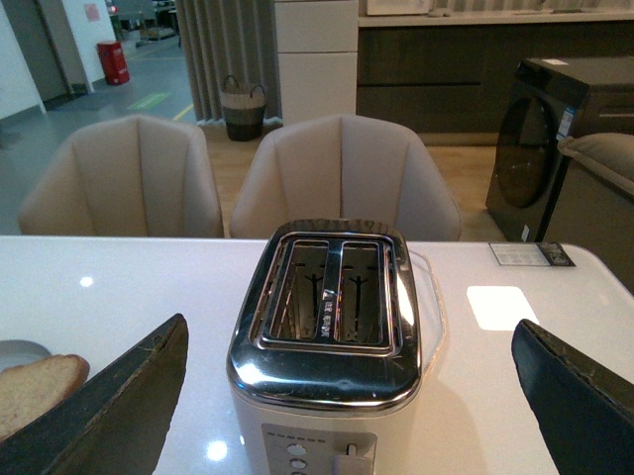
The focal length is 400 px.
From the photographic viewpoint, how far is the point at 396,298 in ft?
1.146

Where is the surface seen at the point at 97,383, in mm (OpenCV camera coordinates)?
(-41, 27, 73)

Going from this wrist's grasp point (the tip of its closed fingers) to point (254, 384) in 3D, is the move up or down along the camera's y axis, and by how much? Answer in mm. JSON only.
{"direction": "down", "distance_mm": 79}

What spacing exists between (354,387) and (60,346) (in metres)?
0.492

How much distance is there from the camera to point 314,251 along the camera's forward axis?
43.5 centimetres

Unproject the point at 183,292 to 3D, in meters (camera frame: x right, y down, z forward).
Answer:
(-0.224, 0.084, 0.661)

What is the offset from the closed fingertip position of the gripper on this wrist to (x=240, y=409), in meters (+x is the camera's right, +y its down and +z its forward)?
(-0.066, 0.103, 0.196)

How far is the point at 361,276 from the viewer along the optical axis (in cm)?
45.0

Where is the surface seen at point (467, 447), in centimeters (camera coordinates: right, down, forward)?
(16.5, 22.6, 42.9)

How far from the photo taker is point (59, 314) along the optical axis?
620 mm

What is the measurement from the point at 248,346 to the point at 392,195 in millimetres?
673

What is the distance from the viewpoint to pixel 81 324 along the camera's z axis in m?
0.600

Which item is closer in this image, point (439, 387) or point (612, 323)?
point (439, 387)

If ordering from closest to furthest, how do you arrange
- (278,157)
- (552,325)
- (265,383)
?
(265,383), (552,325), (278,157)

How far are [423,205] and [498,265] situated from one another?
0.222 m

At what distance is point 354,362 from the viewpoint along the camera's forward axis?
0.289 metres

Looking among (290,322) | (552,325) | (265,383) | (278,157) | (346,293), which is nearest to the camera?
(265,383)

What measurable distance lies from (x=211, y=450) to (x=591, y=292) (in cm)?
62.4

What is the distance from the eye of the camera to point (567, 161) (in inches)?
62.69

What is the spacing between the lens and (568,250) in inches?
29.04

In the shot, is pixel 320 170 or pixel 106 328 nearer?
pixel 106 328

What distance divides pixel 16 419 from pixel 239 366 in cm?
26.8

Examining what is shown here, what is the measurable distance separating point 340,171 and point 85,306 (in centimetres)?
59.1

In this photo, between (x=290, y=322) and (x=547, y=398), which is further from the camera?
(x=290, y=322)

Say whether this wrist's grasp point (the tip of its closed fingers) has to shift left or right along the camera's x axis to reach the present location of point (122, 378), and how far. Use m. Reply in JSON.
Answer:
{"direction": "left", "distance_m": 0.045}

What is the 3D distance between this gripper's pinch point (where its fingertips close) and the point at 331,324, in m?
0.230

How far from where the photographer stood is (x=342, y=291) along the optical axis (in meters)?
0.363
